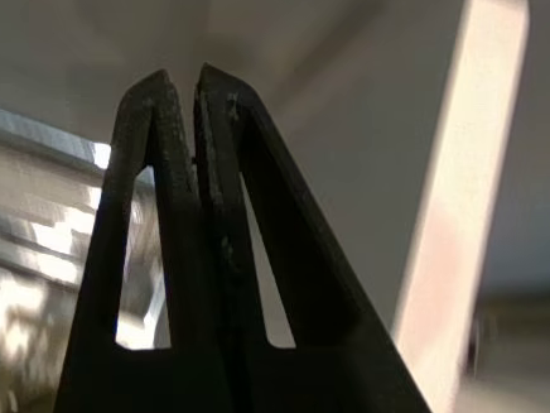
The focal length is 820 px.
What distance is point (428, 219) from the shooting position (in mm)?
187

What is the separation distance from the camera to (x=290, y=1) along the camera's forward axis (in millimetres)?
397

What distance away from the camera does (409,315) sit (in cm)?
18.4

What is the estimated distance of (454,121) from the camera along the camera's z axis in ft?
0.634

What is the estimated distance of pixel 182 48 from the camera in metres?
0.467

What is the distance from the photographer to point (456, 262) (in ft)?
0.617
